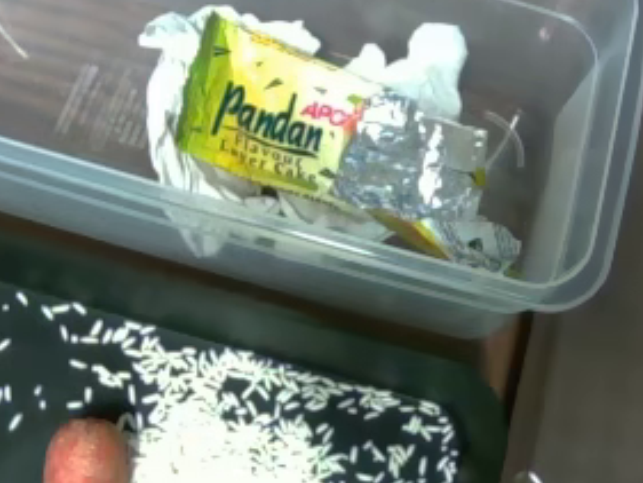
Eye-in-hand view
Find how much deeper the spot at pixel [209, 1] is than the spot at pixel [202, 230] in this image. Tell me briefly.
Answer:
Estimated 10.0 cm.
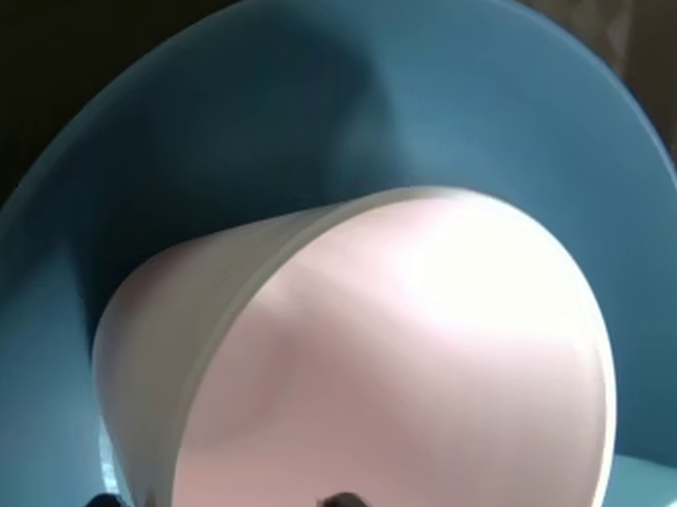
Find how much deeper the spot at pixel [600, 192] is than the spot at pixel [496, 239] in this image. Tell me briefly.
Answer:
Estimated 8.7 cm.
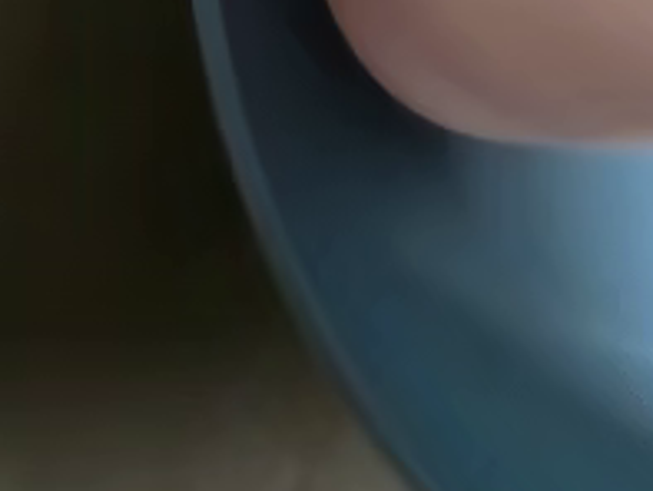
Find how much deeper the spot at pixel [177, 210] is than the spot at pixel [528, 94] in this image. Tell me briefly.
Answer:
Estimated 3.5 cm.
